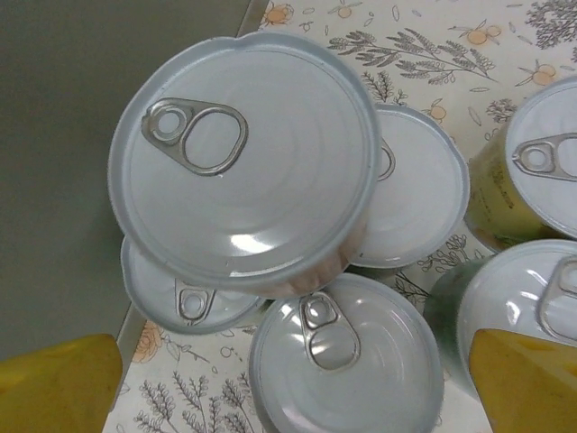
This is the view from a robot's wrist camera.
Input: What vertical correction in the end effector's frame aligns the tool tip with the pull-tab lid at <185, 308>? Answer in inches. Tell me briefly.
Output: Move the gripper 1.2in down.
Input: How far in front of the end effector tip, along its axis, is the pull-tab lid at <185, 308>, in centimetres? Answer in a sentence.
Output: Counting only the direction the gripper points, the pull-tab lid at <185, 308> is ahead of the jaw tips by 5.2cm.
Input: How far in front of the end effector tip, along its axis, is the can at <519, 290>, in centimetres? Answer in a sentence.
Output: Counting only the direction the gripper points, the can at <519, 290> is ahead of the jaw tips by 3.8cm.
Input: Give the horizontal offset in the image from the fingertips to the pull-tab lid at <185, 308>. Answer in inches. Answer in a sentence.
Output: The sideways correction needed to align the end effector with the pull-tab lid at <185, 308> is 1.8in to the left.
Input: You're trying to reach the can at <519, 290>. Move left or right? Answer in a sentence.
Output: For alignment with the can at <519, 290>, the direction of travel is right.
